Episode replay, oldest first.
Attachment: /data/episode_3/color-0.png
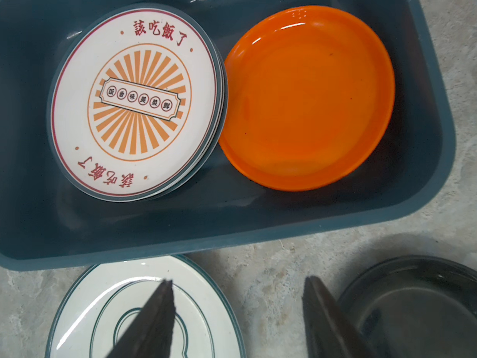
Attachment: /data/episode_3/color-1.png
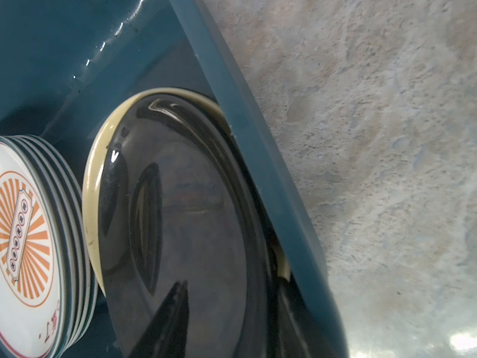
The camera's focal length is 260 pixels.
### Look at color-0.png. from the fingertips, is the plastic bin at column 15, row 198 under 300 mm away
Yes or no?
Yes

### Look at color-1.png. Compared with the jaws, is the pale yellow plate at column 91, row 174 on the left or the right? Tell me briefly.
left

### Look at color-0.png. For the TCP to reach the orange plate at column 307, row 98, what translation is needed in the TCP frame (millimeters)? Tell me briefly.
Move 61 mm right, 23 mm up and 164 mm forward.

